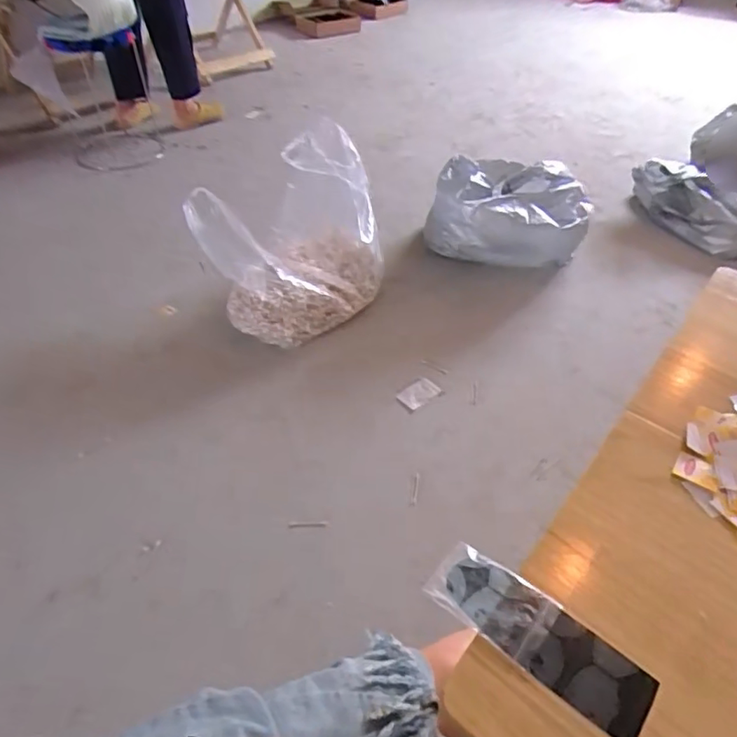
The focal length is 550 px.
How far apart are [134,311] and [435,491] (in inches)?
37.18

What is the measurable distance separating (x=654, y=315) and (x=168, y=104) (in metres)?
1.99

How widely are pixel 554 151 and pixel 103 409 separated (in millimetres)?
1894

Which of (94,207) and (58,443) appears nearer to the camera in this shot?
(58,443)

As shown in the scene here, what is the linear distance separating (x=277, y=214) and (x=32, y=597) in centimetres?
106.1

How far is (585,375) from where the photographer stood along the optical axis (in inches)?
50.29

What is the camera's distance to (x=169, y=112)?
90.04 inches

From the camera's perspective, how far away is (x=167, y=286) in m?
1.57

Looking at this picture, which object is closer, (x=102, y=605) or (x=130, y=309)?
(x=102, y=605)

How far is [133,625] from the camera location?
3.099ft

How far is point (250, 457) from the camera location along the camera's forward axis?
1.16 m

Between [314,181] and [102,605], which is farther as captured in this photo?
[314,181]

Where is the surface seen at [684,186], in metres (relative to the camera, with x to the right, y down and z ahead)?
(0.995, -0.575, 1.744)

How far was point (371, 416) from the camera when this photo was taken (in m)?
1.25

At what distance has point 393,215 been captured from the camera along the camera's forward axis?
73.24 inches

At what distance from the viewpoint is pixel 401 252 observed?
1.73 m

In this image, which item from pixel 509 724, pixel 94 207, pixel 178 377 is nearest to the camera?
pixel 509 724

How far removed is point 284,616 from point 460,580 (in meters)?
0.57

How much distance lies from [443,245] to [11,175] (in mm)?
1439

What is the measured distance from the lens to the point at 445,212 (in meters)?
1.50

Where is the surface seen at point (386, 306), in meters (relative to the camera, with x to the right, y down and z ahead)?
(0.047, -0.164, 1.461)

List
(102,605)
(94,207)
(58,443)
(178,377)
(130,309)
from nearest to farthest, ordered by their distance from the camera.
(102,605) < (58,443) < (178,377) < (130,309) < (94,207)

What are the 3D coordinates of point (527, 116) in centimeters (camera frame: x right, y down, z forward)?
(70.3, -111.6, 245.1)
